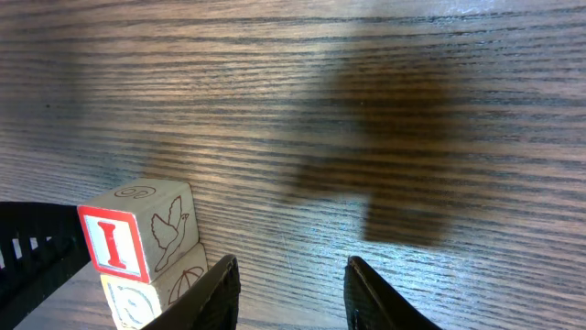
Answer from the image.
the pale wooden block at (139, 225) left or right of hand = Left
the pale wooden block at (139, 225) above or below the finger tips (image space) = Above
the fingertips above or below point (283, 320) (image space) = Above
